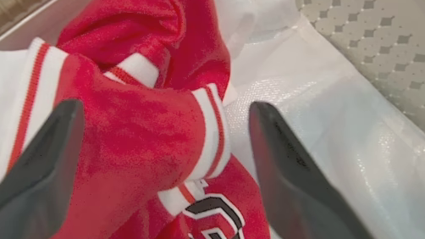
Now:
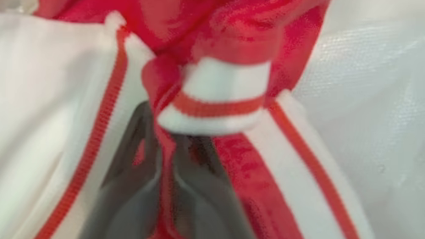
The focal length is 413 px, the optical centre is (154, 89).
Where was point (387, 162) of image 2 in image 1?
hidden
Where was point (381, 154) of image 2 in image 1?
hidden
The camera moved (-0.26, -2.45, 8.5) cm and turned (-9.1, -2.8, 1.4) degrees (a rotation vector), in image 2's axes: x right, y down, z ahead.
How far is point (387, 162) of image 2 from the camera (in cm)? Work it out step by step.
Same point in image 1: hidden, so can't triangulate
Estimated depth ≈ 16.4 cm
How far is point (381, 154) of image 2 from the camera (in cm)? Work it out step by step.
Same point in image 1: hidden, so can't triangulate
Estimated depth ≈ 16.4 cm
